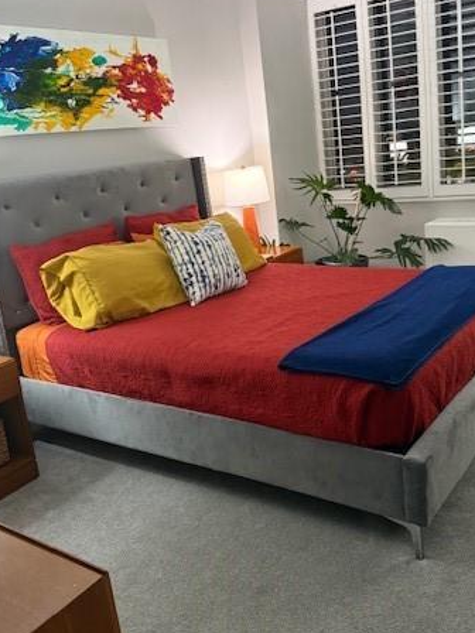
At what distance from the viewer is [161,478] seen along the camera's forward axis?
2.86m

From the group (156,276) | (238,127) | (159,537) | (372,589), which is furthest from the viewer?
(238,127)

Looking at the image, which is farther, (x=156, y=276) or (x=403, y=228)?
(x=403, y=228)

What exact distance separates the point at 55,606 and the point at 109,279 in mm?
2229

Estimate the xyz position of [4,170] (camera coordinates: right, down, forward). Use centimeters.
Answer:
(-121, -76, 336)

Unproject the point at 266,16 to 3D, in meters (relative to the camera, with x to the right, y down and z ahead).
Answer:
(0.22, -2.29, 4.77)

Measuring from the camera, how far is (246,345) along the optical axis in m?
2.50

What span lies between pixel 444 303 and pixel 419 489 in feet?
3.28

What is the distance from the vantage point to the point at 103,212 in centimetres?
369

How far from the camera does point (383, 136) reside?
16.8 ft

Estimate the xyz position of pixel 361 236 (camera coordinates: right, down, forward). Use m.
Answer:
(1.09, -0.70, 5.49)

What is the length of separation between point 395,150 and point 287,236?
3.69 feet

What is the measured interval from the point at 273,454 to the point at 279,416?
16cm

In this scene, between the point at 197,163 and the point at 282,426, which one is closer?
the point at 282,426

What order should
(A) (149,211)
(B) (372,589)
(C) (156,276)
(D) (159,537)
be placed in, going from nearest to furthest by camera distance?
1. (B) (372,589)
2. (D) (159,537)
3. (C) (156,276)
4. (A) (149,211)

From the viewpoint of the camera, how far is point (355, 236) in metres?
5.44

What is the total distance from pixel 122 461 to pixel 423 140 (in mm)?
3410

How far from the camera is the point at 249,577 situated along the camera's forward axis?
84.0 inches

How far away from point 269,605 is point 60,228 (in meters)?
2.28

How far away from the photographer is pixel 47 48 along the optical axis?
3447 millimetres

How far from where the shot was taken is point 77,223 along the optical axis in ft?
11.7

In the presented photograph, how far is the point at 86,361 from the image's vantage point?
291 centimetres

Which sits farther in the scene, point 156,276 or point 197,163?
point 197,163
